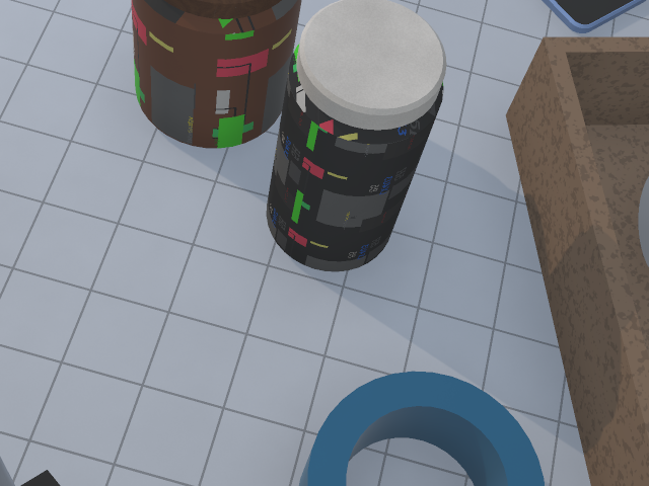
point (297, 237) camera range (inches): 21.7
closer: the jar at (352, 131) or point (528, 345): jar at (352, 131)
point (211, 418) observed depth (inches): 20.9
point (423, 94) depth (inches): 17.9
